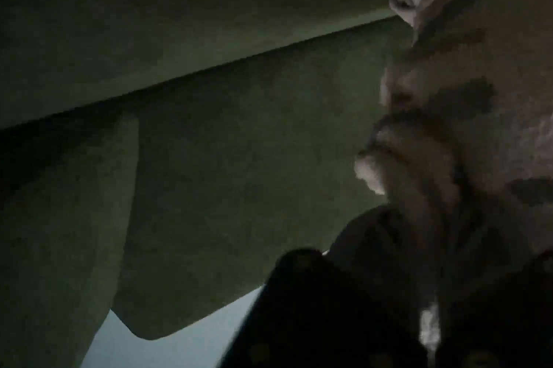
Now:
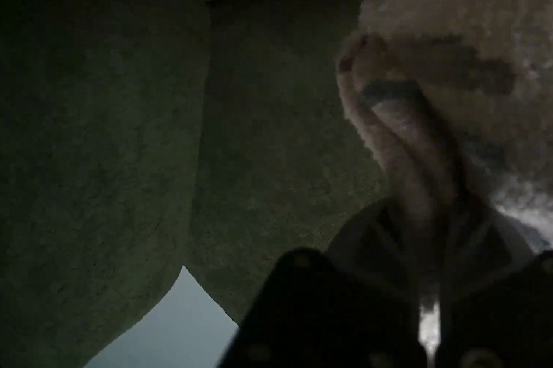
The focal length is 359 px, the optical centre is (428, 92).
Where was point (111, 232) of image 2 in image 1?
[99, 281]
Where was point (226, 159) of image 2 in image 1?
[135, 214]
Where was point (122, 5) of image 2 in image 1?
[105, 150]
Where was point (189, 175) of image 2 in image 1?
[125, 235]
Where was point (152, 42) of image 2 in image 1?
[118, 165]
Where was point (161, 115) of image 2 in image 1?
[120, 206]
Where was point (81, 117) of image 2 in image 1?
[94, 224]
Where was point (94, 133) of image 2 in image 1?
[98, 230]
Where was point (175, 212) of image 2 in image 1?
[119, 260]
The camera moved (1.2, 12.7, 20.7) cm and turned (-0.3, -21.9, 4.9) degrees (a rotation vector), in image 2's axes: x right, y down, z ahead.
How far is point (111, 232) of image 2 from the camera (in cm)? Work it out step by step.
In image 1: (99, 281)
Lens distortion: too large to triangulate
Depth by eye ≈ 18.8 cm
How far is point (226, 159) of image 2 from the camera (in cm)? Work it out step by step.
In image 1: (135, 214)
Lens distortion: too large to triangulate
Depth by eye ≈ 36.6 cm
